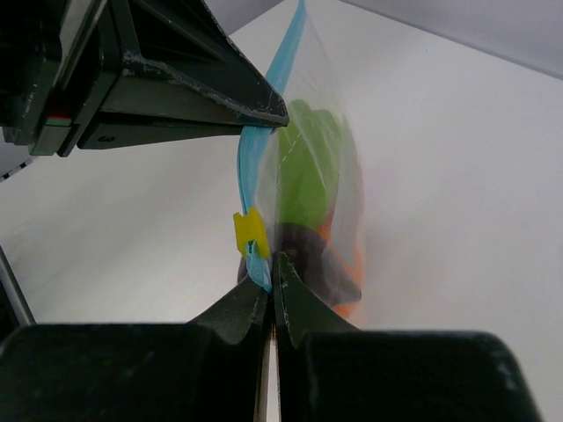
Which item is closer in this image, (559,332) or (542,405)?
(542,405)

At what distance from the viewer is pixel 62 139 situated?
11.1 cm

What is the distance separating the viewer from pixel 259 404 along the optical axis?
0.06 meters

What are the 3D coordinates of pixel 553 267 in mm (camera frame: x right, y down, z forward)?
(268, 53, 335)

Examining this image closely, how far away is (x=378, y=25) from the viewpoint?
0.60 metres

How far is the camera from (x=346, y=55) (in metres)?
0.57

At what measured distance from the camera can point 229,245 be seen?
40.5cm

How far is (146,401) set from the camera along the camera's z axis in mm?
30

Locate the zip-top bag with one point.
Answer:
(345,149)

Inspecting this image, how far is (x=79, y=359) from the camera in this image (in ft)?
0.10

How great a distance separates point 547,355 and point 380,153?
27.1 cm

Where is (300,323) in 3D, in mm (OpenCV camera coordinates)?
(4, 24, 76)

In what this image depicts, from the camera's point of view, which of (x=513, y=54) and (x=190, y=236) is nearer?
(x=190, y=236)

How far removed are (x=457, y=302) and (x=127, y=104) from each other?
337 mm

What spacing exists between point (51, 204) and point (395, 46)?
0.58 meters

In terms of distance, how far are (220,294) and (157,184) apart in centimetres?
19.5

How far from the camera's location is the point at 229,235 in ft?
1.35

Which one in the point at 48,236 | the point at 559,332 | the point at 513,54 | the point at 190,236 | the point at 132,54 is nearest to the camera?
the point at 132,54
